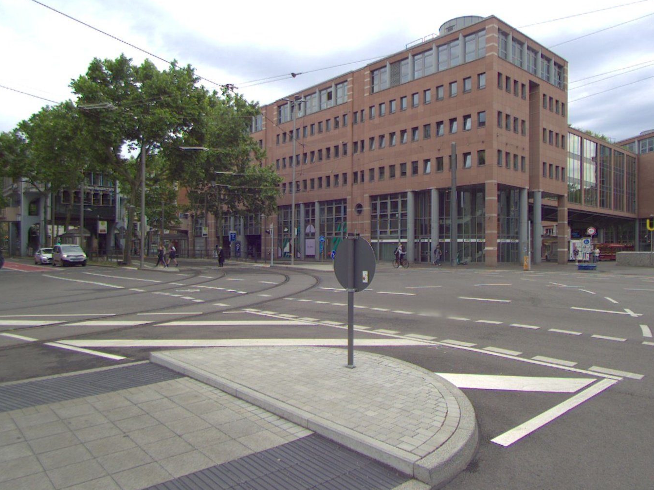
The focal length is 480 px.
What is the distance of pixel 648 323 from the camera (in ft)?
30.2

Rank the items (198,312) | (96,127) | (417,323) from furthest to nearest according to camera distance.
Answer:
(96,127), (198,312), (417,323)

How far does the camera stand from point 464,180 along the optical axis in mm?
41871

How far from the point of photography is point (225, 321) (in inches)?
342

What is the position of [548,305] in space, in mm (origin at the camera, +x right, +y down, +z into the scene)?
(5198, 1369, 11427)

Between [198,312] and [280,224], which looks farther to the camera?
[280,224]

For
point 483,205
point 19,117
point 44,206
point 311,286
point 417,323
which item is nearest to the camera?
point 417,323

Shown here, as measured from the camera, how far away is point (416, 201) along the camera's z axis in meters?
47.3

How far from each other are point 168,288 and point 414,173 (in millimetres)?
34312

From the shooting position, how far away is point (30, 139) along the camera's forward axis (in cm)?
5412

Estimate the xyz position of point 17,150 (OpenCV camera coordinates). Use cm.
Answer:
(-3569, -1041, 5419)

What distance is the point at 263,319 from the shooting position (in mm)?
9115

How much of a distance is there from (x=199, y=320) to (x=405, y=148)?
4041 cm

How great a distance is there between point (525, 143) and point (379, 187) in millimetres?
14014

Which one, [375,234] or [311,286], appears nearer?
[311,286]

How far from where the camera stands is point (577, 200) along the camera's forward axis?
218ft

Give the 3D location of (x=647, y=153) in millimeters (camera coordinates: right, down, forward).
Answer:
(52295, -14336, 79751)

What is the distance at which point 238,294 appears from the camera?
45.2 feet

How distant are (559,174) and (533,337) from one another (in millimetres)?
47749

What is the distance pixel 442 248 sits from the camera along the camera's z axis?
49.4 meters

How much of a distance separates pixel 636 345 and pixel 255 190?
4554 centimetres

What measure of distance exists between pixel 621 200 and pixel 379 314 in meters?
83.1
